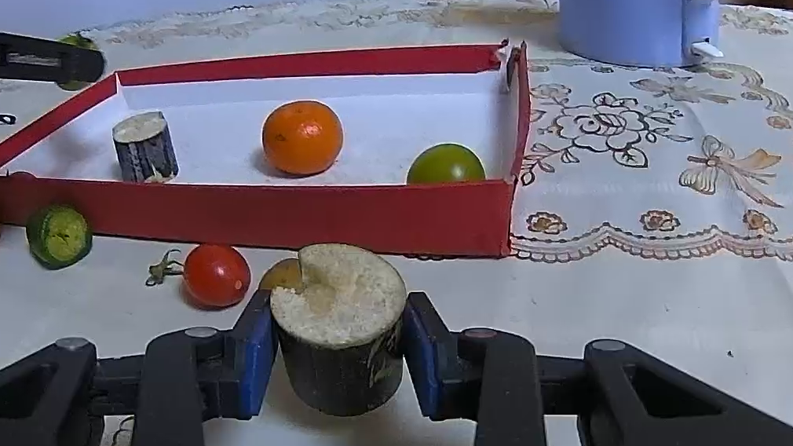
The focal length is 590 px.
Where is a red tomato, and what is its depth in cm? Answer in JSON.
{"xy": [215, 276], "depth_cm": 22.0}
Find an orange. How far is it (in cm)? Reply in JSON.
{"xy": [301, 138], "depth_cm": 30.7}
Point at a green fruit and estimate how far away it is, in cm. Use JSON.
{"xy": [447, 166], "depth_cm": 24.6}
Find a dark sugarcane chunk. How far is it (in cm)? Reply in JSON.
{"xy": [341, 325], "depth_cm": 12.3}
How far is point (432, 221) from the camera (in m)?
0.23
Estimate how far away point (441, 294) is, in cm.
21.7
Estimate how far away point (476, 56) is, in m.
0.38
